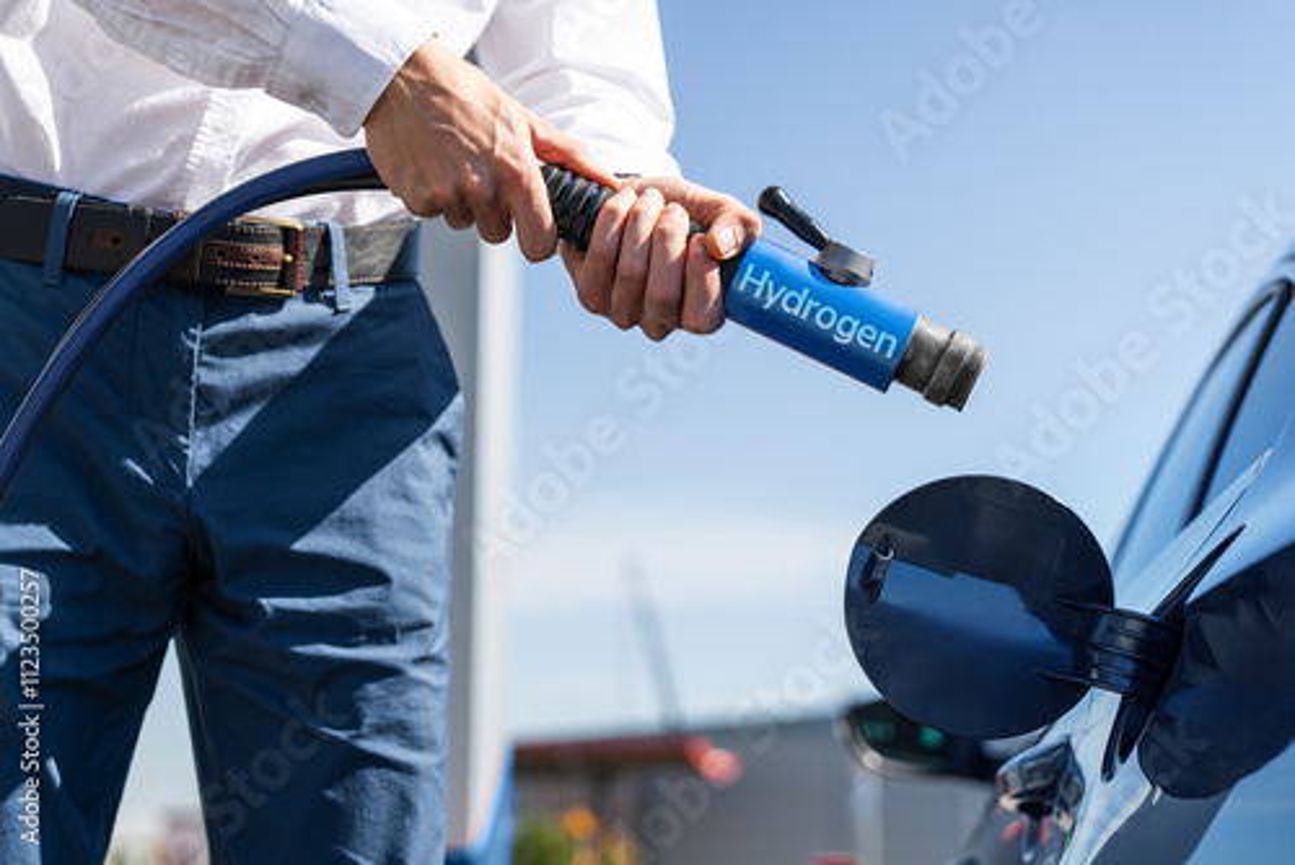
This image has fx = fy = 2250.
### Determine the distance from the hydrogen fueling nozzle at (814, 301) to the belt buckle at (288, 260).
32.4 cm

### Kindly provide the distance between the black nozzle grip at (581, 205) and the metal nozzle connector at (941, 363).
19.7 cm

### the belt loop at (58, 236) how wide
1.0 cm

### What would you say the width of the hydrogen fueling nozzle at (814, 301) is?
5.5 cm

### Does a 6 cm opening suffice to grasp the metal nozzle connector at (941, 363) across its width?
yes

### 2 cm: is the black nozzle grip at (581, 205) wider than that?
yes

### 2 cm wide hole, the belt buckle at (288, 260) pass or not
no

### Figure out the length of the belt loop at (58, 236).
5.1 cm

